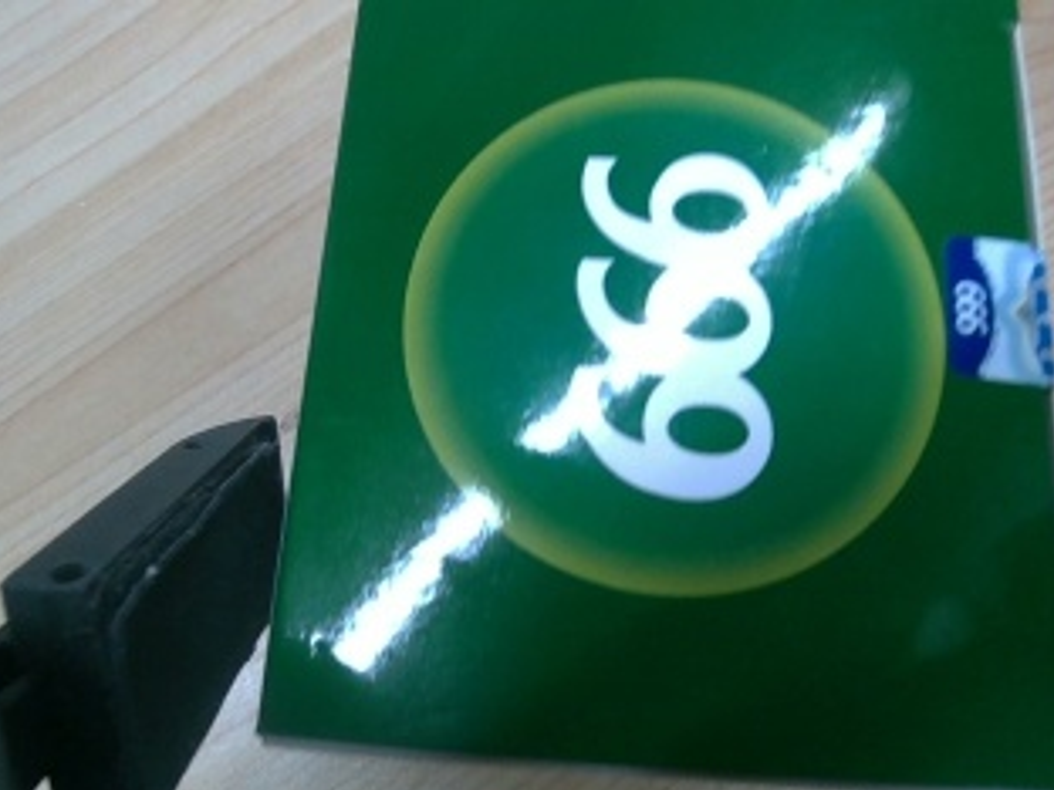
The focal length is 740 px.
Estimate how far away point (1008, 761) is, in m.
0.068
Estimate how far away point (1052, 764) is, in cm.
6.5
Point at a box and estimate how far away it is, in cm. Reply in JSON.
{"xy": [738, 514], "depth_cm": 7.1}
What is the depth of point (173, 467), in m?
0.078
